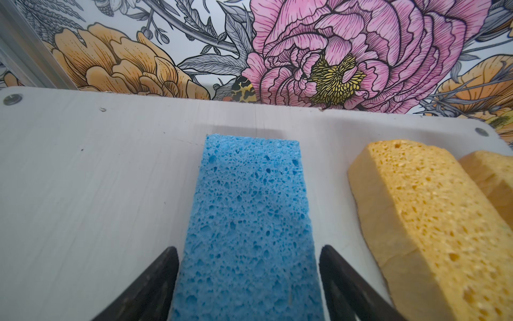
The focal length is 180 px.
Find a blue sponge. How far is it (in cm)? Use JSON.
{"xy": [250, 222], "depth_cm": 10.9}
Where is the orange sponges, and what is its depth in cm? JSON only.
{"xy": [411, 222], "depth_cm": 9.7}
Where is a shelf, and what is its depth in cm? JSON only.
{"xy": [97, 180], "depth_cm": 12.8}
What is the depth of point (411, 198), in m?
0.10
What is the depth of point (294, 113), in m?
0.18
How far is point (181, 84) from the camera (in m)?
0.33
